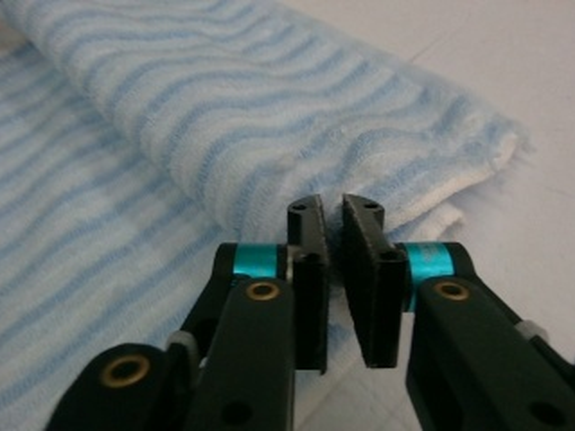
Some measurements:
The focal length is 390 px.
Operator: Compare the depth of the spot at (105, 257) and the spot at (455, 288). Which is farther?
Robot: The spot at (105, 257).
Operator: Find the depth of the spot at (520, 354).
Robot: About 53 mm.
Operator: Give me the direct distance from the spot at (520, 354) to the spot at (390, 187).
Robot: About 73 mm.
